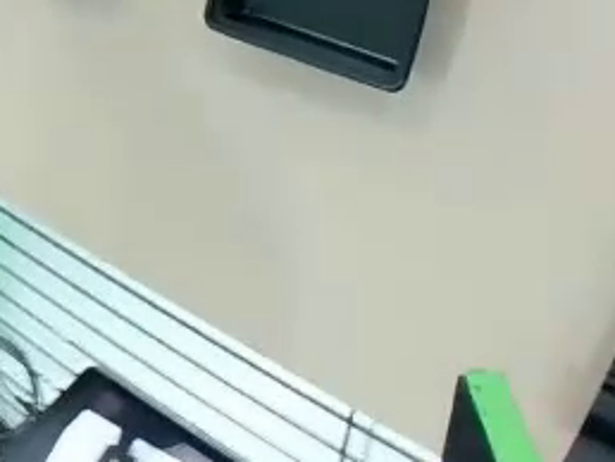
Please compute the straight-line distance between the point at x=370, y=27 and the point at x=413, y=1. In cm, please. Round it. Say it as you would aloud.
three centimetres
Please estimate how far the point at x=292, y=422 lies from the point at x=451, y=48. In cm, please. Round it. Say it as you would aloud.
thirty-eight centimetres
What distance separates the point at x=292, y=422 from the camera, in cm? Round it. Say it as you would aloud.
seventy-two centimetres
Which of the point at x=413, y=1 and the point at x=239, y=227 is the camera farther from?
the point at x=239, y=227
